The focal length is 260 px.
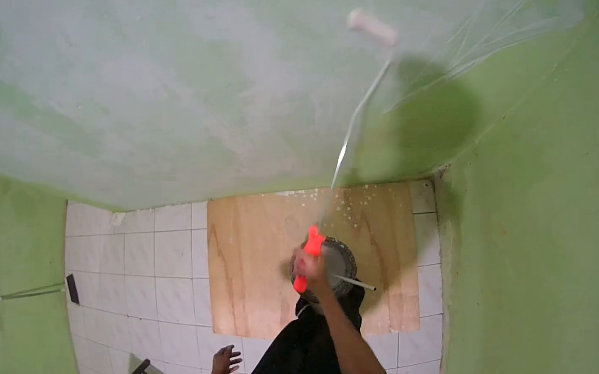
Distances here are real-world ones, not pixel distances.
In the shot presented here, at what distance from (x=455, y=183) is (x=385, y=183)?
424 mm

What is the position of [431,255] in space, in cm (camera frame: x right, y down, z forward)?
(75.7, 37.8, 130.9)

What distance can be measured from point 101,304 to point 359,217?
207.2cm

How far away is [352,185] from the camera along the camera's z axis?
1481 mm

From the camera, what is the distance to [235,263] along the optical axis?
1.432m

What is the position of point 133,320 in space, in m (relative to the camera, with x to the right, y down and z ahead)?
(-1.219, 0.936, 1.416)

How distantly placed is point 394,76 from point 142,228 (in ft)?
5.720

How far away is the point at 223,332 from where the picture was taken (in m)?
1.334

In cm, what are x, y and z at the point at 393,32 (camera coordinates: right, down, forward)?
(18.1, -30.8, 42.0)

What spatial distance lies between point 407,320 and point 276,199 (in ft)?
3.392

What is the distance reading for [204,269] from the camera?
1.426 meters

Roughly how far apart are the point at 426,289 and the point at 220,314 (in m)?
1.213

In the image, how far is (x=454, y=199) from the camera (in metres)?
1.164

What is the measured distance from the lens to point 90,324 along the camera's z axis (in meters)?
1.424

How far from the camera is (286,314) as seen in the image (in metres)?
1.328

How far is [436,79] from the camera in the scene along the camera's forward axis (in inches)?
22.94

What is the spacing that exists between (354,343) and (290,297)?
0.963m

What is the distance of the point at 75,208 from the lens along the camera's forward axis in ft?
5.554
